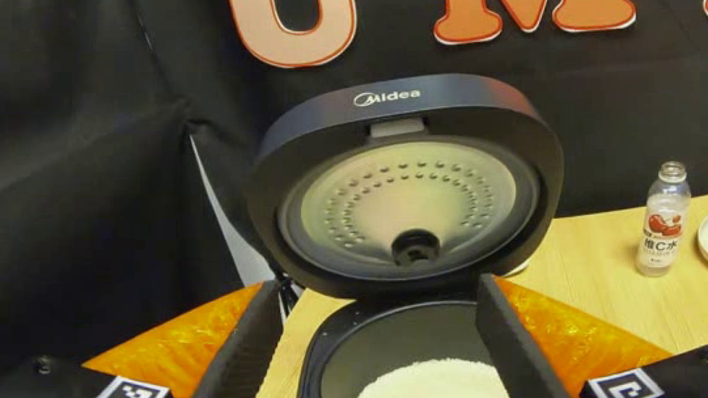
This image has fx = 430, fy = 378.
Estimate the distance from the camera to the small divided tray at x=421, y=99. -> I don't see any small divided tray in this image.
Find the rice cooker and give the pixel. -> x=419, y=367
